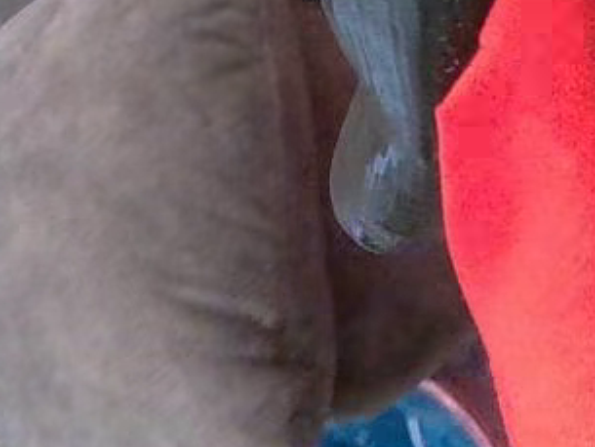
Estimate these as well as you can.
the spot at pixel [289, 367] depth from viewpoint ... 12.7 inches.
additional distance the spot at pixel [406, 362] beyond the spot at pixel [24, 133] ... 2.6 inches.
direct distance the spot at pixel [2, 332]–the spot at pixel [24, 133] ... 3.6 inches.
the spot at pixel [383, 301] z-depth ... 15.8 inches.
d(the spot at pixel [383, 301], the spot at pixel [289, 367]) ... 3.7 inches.
